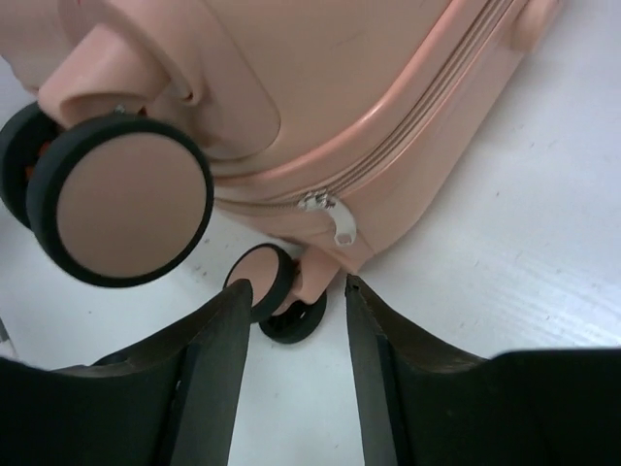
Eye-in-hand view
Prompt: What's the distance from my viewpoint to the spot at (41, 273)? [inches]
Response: Maybe 17.0 in.

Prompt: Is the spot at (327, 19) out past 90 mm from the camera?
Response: yep

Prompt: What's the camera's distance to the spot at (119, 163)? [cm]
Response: Depth: 10.5 cm.

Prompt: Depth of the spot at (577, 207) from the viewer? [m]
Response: 0.233 m, roughly.

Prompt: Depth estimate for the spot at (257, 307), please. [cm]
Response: I'd say 22.4 cm.

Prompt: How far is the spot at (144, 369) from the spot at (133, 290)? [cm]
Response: Roughly 32.9 cm in a straight line.

